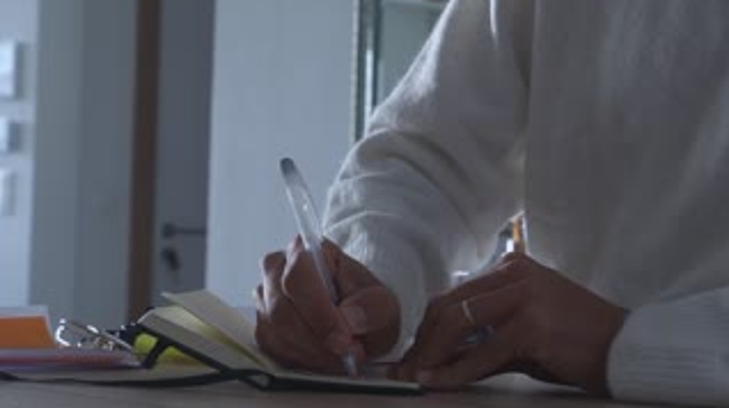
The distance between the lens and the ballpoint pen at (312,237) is 4.5 ft.
